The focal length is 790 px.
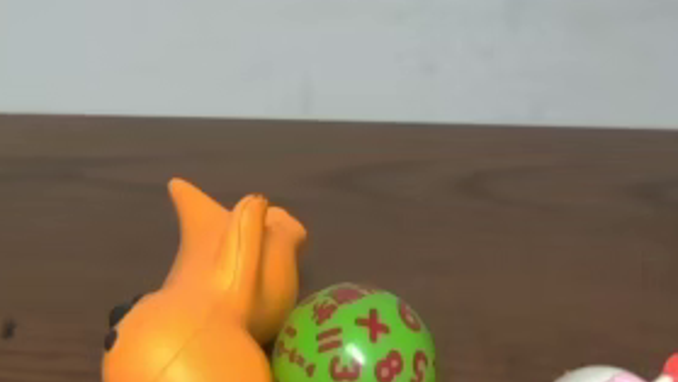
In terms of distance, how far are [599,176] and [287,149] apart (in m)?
0.216

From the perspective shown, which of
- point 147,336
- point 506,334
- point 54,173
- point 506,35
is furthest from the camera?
point 506,35

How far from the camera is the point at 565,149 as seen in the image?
594 mm

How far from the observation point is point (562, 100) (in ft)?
2.042

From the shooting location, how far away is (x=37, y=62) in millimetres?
634

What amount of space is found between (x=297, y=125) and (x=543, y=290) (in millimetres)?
264

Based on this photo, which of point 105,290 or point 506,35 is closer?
point 105,290

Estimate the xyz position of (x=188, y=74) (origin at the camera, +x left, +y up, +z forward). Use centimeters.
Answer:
(12.2, 9.3, 63.1)

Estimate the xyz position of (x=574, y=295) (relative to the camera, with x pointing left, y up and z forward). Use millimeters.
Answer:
(-123, -56, 432)

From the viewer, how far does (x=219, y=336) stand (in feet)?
0.990

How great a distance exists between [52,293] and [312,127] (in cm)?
26.9

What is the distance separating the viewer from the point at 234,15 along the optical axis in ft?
1.989

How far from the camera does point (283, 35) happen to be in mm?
611

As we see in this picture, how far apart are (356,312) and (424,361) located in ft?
0.108

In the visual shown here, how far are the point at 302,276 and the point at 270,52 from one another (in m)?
0.237

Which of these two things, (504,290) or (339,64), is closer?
(504,290)

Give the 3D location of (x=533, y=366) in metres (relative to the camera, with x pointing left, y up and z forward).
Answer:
(-0.090, -0.083, 0.380)

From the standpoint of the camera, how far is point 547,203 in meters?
0.523

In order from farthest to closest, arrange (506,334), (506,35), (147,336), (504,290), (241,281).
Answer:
(506,35), (504,290), (506,334), (241,281), (147,336)

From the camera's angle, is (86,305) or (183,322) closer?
(183,322)

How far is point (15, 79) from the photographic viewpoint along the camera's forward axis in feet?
2.105

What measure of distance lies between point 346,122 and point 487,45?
0.120 meters

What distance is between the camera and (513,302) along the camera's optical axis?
426 mm
